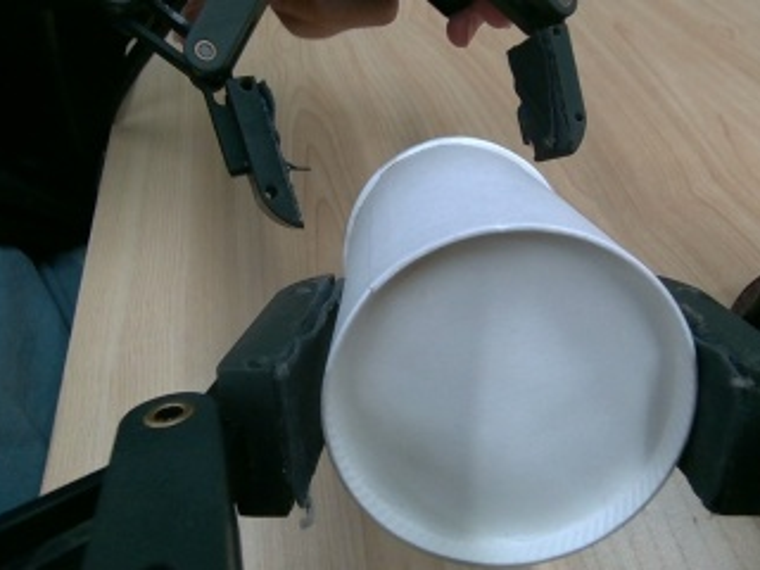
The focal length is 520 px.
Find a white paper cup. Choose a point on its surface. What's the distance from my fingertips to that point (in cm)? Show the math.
Where the fingertips would meet: pixel (483, 314), depth ≈ 11.2 cm
White paper cup: pixel (509, 397), depth ≈ 7.7 cm
Ahead = object depth − fingertip depth = 7.7 − 11.2 = -3.5 cm
Right of the fingertips ≈ 0.1 cm
Down from the fingertips ≈ 1.0 cm
Total distance = √(ahead² + right² + down²) = √((-3.5)² + 0.1² + 1.0²) = 3.6 cm
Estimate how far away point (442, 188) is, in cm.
8.5
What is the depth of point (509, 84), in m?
0.325
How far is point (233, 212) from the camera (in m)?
0.277
